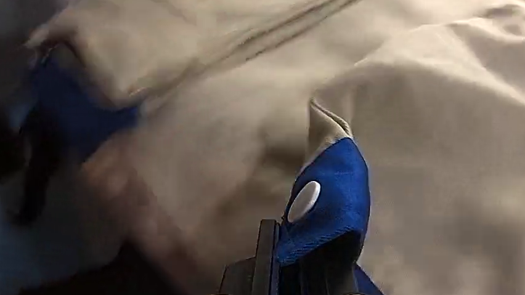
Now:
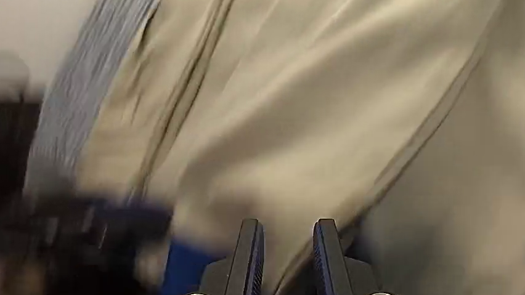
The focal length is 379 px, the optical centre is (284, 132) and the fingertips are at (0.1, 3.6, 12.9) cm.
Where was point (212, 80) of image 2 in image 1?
[320, 38]
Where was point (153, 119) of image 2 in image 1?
[234, 24]
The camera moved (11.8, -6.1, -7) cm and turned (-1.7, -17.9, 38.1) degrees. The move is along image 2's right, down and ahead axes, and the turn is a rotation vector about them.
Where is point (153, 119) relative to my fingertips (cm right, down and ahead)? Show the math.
Same point in image 1: (234, 24)
Lens distortion: small
Corrected for the turn = (234, 24) rotated by (1.7, 17.9, -38.1) degrees = (285, 30)
Disparity in x = 285 - 153 = 132 px
Pixels from centre = 285 - 284 = 1 px
Depth = (focal length · move right - pixels from centre · move ahead) / disparity = (379 · 11.8 - 1 · (-7)) / 132 = (4472.2 - (-7)) / 132 = 4479.2 / 132 = 33.9 cm
Right of the camera ≈ -12.2 cm
Down from the camera ≈ -1.2 cm
From the fingertips = (right, down, depth) - fingertips = (-12.2, -1.2, 33.9) - (0.1, 3.6, 12.9) = (-12.3, -4.8, 21.0) cm
If I closed now, would that point be between the fingertips? no
